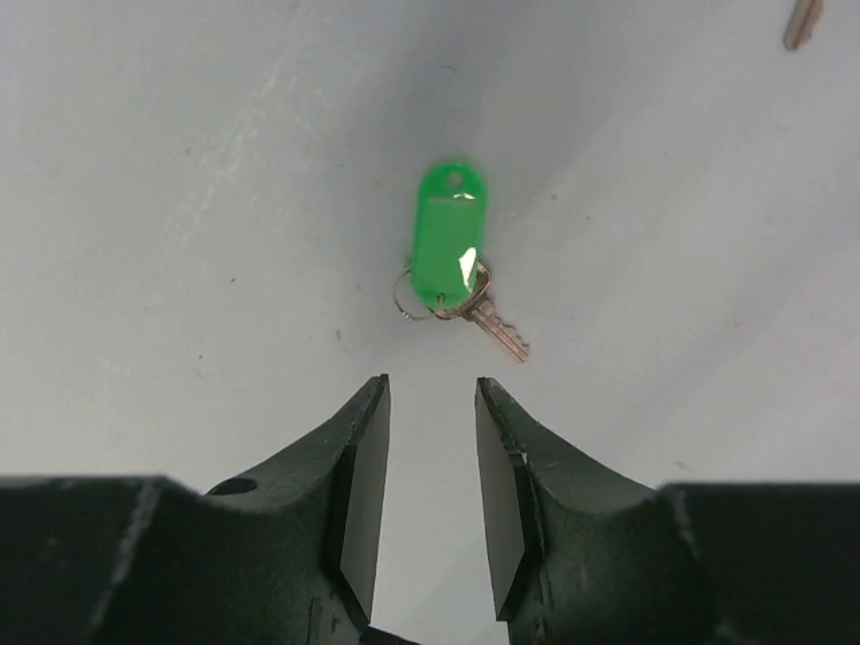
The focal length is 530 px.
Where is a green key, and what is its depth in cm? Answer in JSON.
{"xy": [452, 194], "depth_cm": 16.6}
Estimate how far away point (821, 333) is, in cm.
20.9
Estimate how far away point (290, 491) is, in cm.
7.1
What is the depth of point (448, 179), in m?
0.17
